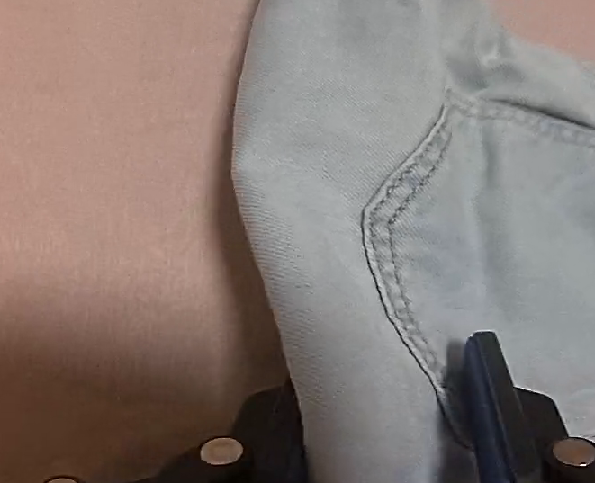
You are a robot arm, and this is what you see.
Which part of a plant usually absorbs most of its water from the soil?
The roots

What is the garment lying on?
A plain, flat surface

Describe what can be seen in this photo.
A pale blue-grey denim-like garment with a curved, stitched seam lies on a plain pinkish surface. The dark jaws of a gripper reach in from the bottom edge, over and beside the fabric.

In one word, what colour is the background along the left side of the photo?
Pink

What distance separates the pants at <527, 237> from the camera? Answer in centimeters.
15.3cm.

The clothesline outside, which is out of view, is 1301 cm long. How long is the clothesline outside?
1301 cm

Which one is closer to the lens, the pink bed sheet at <4, 93> or the point at <402, 38>, in this image?
The pink bed sheet at <4, 93>.

